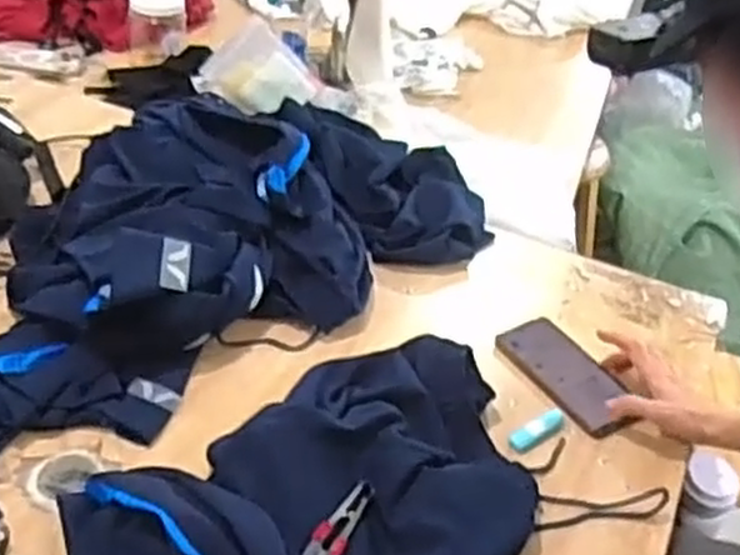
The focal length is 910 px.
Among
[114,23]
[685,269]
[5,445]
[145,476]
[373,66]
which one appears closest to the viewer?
[145,476]

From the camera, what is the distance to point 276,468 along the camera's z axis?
77.1 cm

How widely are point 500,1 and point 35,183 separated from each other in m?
1.152

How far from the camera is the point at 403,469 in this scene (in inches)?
31.14

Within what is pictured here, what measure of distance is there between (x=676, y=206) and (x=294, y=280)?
49.73 inches

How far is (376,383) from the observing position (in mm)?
885

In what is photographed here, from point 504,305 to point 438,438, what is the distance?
27.4 centimetres

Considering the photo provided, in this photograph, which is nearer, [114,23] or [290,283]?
[290,283]

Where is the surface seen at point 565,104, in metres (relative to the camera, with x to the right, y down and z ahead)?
(0.365, -0.323, 1.670)

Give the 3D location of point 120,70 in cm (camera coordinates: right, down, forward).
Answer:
(-43.1, -35.9, 156.1)

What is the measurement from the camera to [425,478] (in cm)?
79.1

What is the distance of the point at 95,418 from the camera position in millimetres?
865

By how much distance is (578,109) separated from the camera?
165.6 centimetres

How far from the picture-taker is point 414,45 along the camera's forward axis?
5.670 ft

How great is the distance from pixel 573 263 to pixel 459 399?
366 millimetres

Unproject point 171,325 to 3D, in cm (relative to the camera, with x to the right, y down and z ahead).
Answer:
(-19.6, 4.7, 90.5)

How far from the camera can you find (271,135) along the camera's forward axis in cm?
104.1

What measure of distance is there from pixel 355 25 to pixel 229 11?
1.717ft

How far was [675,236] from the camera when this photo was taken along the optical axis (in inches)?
78.70

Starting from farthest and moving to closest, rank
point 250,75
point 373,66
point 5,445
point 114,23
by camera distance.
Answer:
point 114,23, point 373,66, point 250,75, point 5,445

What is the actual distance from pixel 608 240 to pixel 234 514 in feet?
4.853

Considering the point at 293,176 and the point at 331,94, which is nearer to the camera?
the point at 293,176

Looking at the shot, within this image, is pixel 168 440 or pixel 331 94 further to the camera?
pixel 331 94
